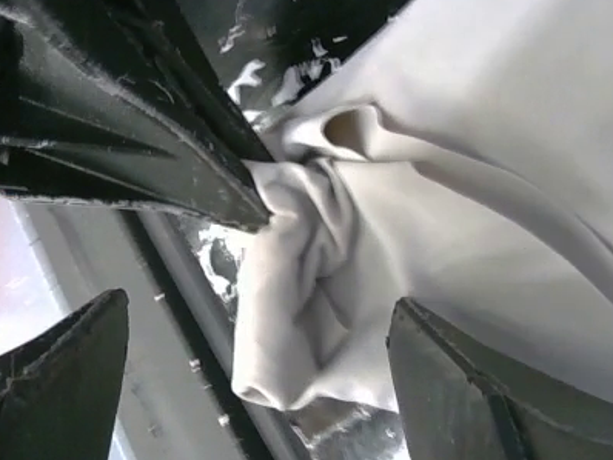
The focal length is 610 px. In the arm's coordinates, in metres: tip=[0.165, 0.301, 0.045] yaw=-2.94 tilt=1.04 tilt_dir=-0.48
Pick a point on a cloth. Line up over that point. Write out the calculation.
Cloth: at (525, 153)
Going straight down, the gripper lands at: (320, 286)
Offset right in the picture ~ 0.045 m
Offset up in the picture ~ 0.041 m
Picture right, in the arm's axes = (cos(yaw), sin(yaw)) = (cos(-2.94), sin(-2.94)) = (-0.980, -0.200)
Picture up, in the arm's axes = (-sin(yaw), cos(yaw)) = (0.200, -0.980)
Move = offset right * picture right + offset up * picture up = 0.045 * (-0.980, -0.200) + 0.041 * (0.200, -0.980) = (-0.036, -0.049) m
Goal = tip + move = (0.165, 0.301) + (-0.036, -0.049) = (0.129, 0.252) m
Length of the move = sqrt((-0.036)**2 + (-0.049)**2) = 0.061 m
Already lined up (within 0.02 m)? 0.061 >= 0.02, so no
